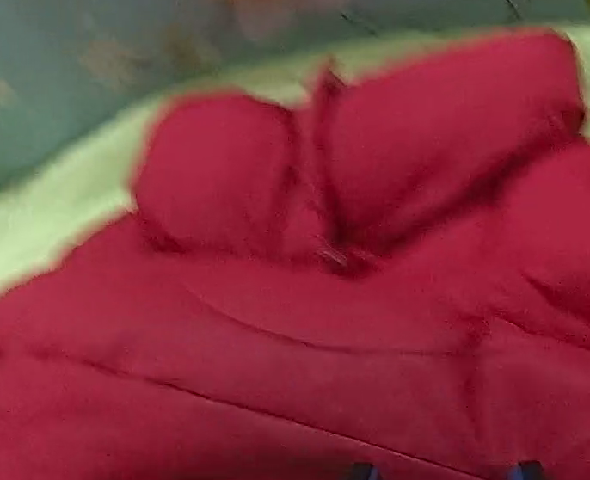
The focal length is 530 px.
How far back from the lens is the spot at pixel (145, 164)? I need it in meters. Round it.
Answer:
approximately 0.32m
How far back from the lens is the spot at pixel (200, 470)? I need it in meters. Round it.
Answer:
approximately 0.13m
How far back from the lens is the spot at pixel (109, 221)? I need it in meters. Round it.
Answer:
approximately 0.33m
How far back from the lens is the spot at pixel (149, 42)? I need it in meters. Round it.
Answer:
approximately 0.37m
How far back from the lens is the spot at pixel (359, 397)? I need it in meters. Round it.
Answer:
approximately 0.13m
